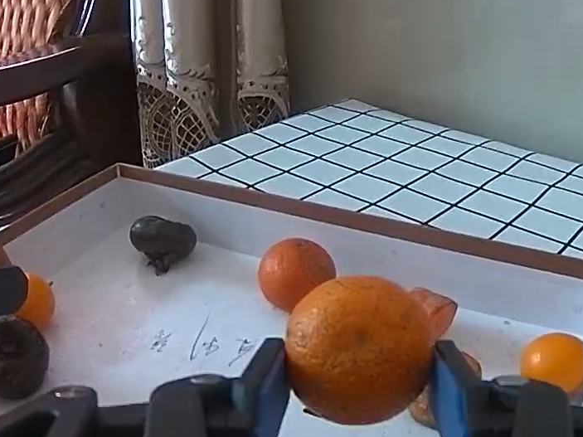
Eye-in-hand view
What would you say the width of the orange at (358, 342) is? (in cm) -> 3.2 cm
For this image, determine the depth of the orange at (358, 342). (in cm) -> 12.9 cm
